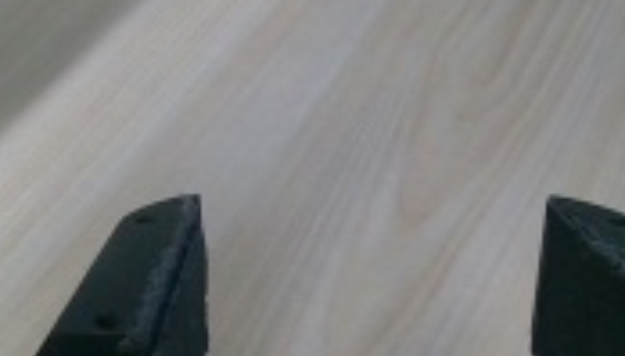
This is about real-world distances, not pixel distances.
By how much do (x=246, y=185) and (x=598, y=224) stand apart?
111 mm

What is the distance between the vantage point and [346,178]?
0.641ft

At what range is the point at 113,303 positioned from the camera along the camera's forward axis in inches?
3.06

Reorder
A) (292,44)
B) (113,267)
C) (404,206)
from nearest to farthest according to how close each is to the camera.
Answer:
(113,267) < (404,206) < (292,44)

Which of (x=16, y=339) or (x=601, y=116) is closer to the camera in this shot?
(x=16, y=339)

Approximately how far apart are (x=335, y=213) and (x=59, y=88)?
0.085 metres

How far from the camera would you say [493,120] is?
0.682 feet

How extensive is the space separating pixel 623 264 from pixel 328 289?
98 millimetres

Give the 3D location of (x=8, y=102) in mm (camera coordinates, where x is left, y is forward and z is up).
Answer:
(82, 210, 20)

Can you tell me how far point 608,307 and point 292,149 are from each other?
12.3cm

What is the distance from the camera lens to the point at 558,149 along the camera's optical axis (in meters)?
0.202

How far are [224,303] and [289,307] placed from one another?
0.047 feet

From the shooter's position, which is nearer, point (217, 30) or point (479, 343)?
point (479, 343)

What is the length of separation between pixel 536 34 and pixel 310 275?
10.4 centimetres

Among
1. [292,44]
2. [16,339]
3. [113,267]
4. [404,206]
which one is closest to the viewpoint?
[113,267]

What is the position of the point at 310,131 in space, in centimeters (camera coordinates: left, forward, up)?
(0.1, 20.5, 1.2)

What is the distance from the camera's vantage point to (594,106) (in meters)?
0.211

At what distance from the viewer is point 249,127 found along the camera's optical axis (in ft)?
0.673

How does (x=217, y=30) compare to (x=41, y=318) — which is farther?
(x=217, y=30)

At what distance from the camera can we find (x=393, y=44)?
8.86 inches

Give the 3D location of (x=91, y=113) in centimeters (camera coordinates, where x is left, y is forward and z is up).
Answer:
(5.9, 20.8, 1.7)

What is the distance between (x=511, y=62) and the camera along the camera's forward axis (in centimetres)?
22.1

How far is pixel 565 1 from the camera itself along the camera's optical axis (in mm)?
238
